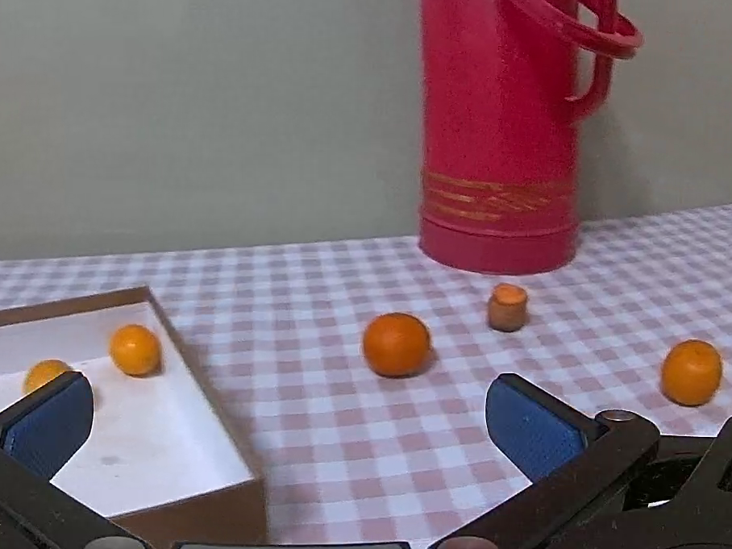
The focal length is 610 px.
To centre the brown box near (x=164, y=463) in the frame, would a right or left pan of the camera help?
A) right
B) left
B
Would the part of the brown box near (x=164, y=463) survive a crop that discards the left half of the image?
A) no
B) yes
A
